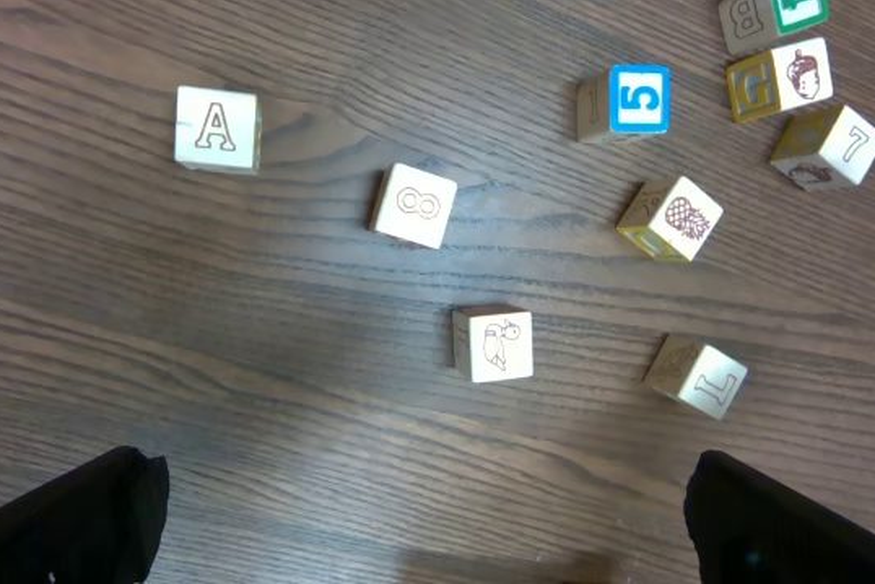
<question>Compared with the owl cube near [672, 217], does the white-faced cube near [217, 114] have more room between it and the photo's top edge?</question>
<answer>no</answer>
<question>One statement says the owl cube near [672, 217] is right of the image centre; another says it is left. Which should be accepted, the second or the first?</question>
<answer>the first</answer>
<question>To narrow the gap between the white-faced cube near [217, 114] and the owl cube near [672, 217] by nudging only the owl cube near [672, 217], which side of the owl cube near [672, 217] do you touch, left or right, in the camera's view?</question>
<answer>right</answer>
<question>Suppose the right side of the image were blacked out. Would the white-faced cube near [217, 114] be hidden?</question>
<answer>no</answer>
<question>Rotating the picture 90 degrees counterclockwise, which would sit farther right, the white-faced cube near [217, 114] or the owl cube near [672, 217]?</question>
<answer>the owl cube</answer>
